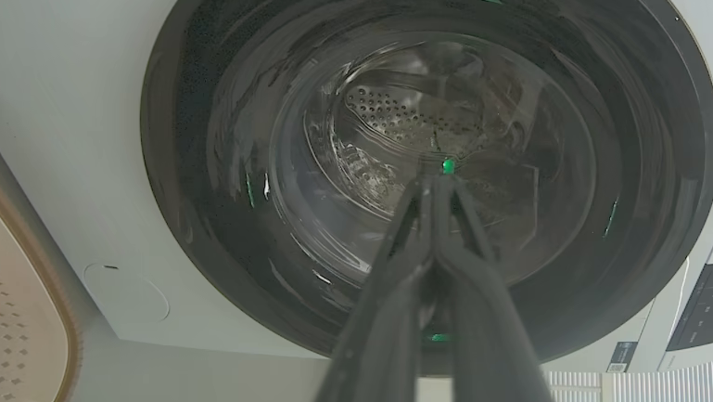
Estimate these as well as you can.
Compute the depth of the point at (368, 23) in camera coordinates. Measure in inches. 13.2 inches.
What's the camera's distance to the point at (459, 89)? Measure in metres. 0.396 metres.
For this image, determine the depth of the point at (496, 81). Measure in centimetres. 36.8 centimetres.
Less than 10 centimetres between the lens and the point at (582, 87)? No.
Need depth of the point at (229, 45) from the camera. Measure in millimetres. 356 millimetres.
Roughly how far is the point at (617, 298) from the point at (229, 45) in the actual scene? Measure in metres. 0.420 metres.
